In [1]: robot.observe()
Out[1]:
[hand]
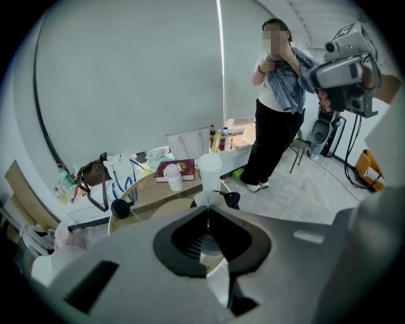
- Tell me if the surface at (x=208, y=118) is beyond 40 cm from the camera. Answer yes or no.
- yes
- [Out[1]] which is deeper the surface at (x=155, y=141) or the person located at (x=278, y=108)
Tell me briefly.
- The surface at (x=155, y=141) is the more distant one.
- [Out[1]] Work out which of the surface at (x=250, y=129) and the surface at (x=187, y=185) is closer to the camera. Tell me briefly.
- The surface at (x=187, y=185), it seems.
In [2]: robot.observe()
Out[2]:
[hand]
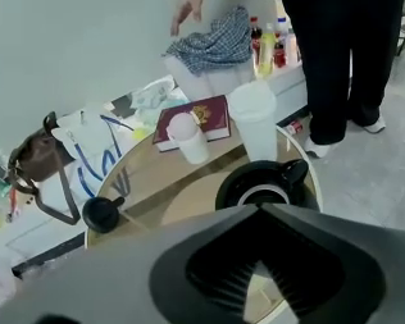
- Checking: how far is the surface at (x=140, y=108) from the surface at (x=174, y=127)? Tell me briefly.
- 39.5 cm or so.
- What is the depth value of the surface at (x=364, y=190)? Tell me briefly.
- The surface at (x=364, y=190) sits about 69.8 cm away.
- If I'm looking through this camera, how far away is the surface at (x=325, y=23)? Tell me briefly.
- Somewhere near 38.4 cm.
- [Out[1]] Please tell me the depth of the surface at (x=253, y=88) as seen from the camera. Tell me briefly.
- It's about 93.9 cm away.
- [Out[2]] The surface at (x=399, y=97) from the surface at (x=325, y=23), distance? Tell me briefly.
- Looks like 101.9 cm.
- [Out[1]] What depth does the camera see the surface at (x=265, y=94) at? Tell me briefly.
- Depth: 50.7 cm.
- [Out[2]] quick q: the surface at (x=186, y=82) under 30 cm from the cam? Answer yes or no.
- no
